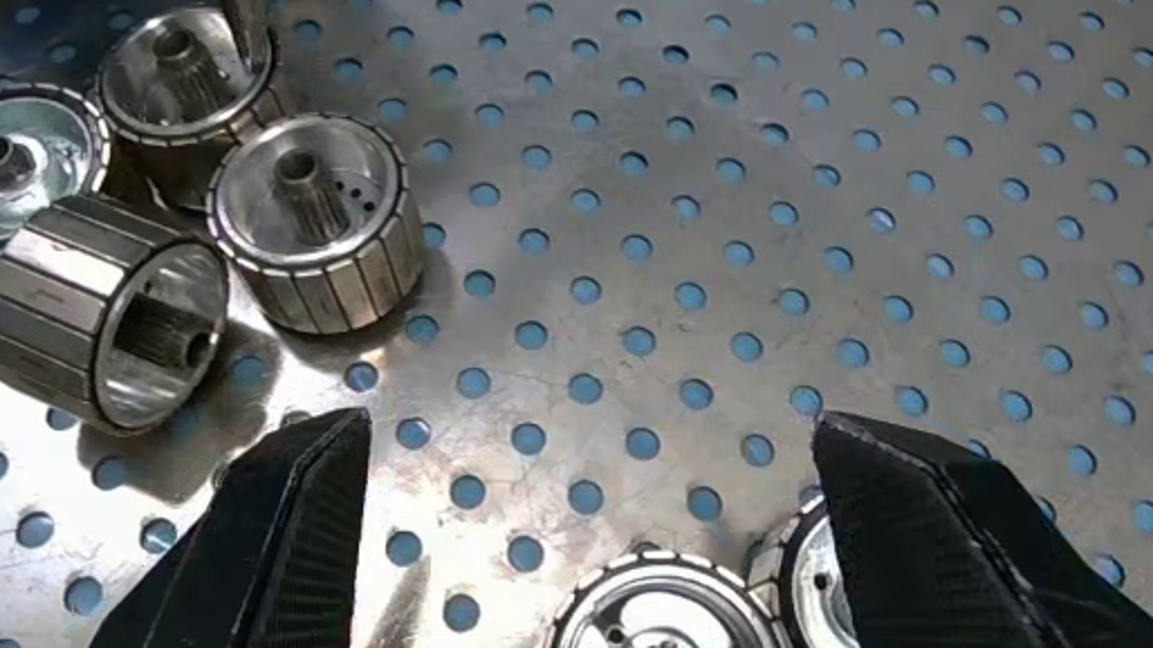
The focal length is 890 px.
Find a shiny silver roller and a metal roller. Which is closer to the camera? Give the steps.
Shiny silver roller: at (106, 301), depth ≈ 13.2 cm
Metal roller: at (180, 95), depth ≈ 16.7 cm
Depths: 13.2 < 16.7
Closer: shiny silver roller
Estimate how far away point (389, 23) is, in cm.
20.3
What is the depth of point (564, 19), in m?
0.206
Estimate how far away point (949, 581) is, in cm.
7.4
